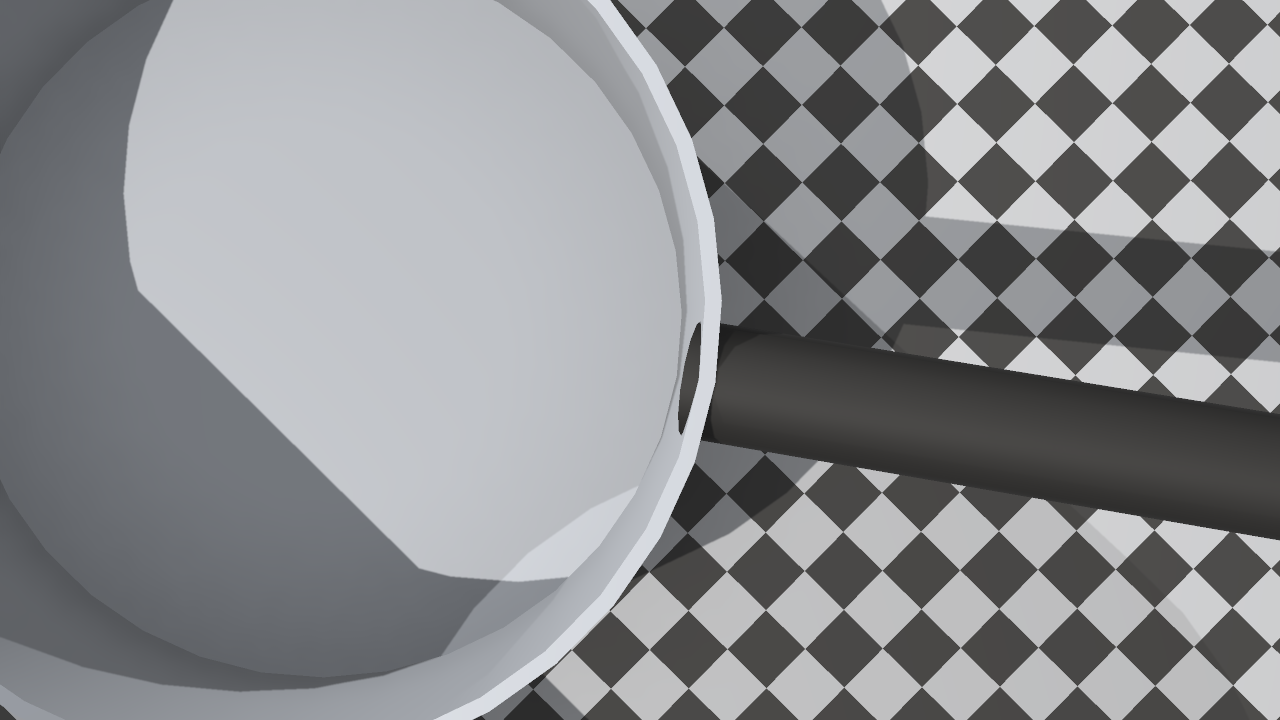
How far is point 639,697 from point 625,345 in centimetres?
7.8

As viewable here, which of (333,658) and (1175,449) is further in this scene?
(333,658)

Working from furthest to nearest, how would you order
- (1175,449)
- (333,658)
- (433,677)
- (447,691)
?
1. (333,658)
2. (433,677)
3. (447,691)
4. (1175,449)

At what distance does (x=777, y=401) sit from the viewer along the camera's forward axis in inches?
15.95

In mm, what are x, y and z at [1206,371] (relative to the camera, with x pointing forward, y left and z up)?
(502, -126, -3)

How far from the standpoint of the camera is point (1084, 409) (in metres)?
0.397

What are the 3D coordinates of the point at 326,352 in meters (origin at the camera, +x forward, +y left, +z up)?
(0.498, 0.069, 0.002)

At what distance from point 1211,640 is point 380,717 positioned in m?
0.190

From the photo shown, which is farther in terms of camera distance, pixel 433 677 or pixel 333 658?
pixel 333 658

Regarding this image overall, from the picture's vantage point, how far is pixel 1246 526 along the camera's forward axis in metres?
0.395

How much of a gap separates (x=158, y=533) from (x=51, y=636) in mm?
50

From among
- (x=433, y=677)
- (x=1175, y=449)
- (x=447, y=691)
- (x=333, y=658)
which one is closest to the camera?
(x=1175, y=449)

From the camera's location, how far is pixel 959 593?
1.647 ft

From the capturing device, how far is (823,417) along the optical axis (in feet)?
1.325

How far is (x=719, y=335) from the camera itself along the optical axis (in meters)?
0.412

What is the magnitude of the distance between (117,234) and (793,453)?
0.173 meters

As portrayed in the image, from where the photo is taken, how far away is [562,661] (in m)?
0.502

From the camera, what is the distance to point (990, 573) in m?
0.502

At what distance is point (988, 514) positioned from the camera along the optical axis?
502mm

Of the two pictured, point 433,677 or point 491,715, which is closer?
point 433,677

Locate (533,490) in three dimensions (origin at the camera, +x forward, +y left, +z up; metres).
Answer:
(0.498, 0.023, -0.029)

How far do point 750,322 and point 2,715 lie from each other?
18.7 centimetres

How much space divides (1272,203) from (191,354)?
0.242 m
